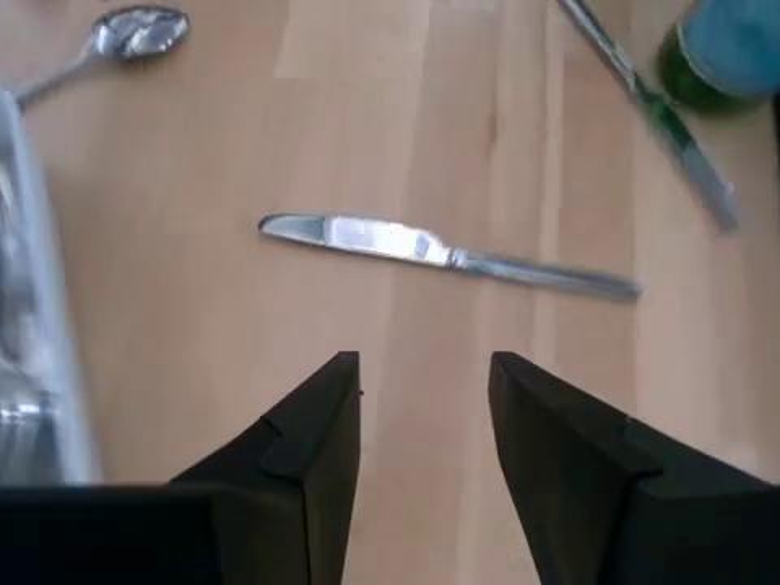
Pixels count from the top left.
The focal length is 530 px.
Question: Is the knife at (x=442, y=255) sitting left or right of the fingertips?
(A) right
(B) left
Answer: A

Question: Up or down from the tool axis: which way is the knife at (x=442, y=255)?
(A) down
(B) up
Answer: A

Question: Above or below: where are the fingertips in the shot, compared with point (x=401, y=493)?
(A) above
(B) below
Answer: A

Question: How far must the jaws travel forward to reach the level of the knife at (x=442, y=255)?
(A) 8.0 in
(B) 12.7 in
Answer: A

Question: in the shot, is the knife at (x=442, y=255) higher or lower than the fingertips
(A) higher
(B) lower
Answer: A

